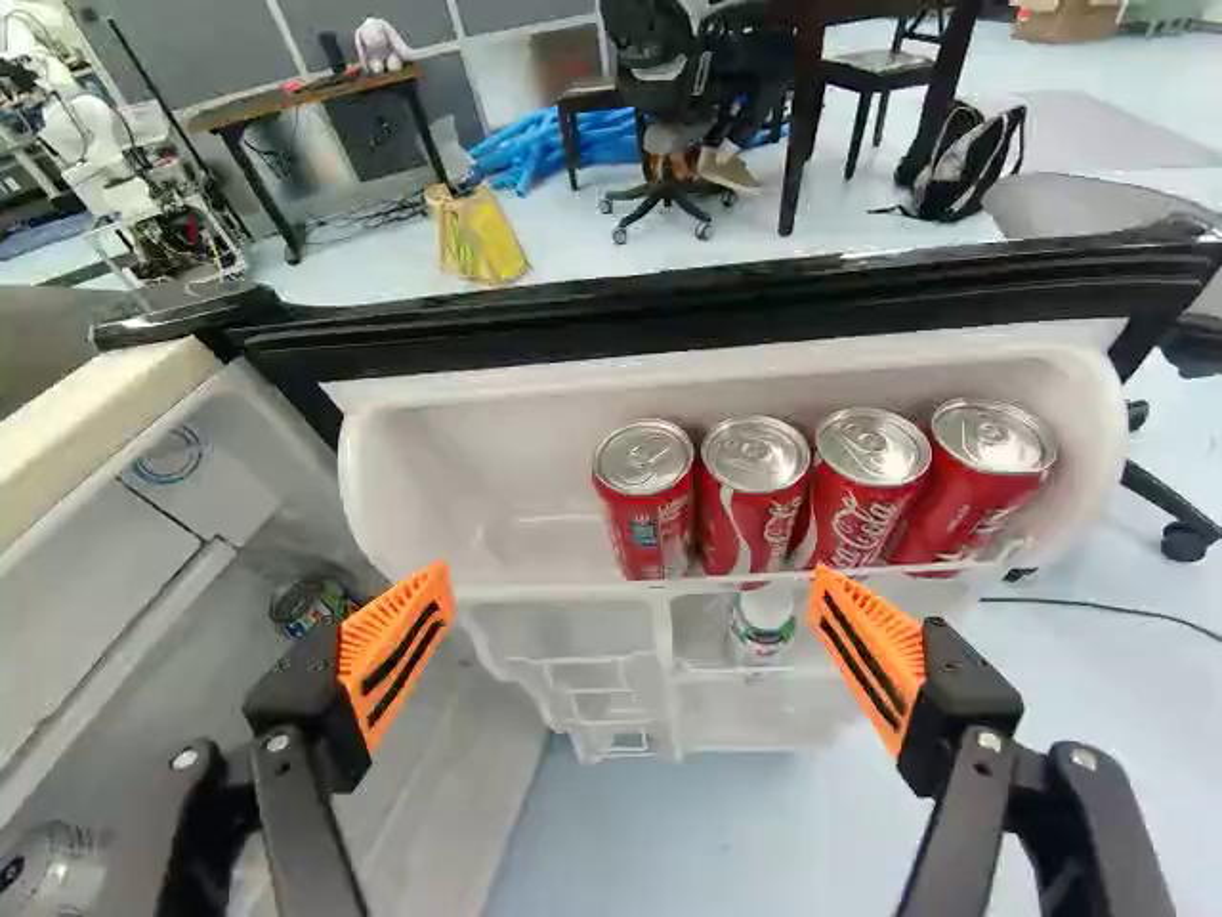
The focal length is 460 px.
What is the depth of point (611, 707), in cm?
51.9
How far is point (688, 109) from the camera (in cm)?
185.1
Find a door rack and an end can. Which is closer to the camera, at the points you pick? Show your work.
Door rack: pixel (499, 514), depth ≈ 33.3 cm
End can: pixel (646, 503), depth ≈ 22.8 cm
Compare the depths: 22.8 < 33.3
Answer: end can
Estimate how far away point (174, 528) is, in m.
0.300
